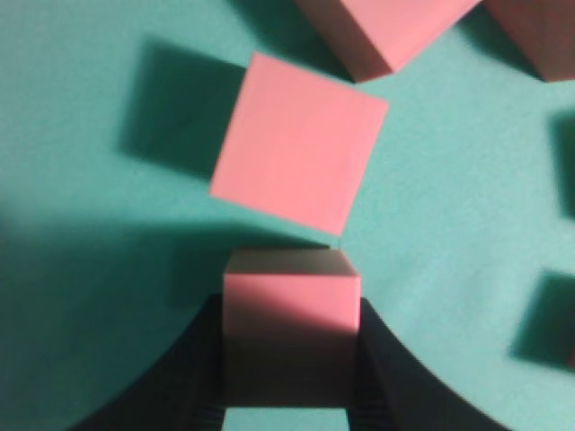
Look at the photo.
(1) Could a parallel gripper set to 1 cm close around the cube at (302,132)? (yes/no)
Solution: No.
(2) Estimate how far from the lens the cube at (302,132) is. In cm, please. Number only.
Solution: 9.1
